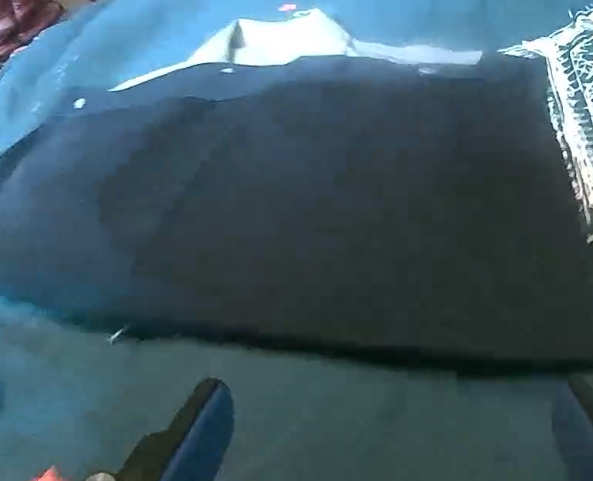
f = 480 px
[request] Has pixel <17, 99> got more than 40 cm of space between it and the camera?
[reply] Yes
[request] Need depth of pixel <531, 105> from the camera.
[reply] About 27.3 cm
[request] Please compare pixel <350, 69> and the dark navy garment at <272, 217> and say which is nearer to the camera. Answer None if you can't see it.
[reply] The dark navy garment at <272, 217>
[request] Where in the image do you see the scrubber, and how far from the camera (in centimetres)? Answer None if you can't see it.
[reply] None
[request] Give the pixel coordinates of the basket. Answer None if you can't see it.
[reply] None
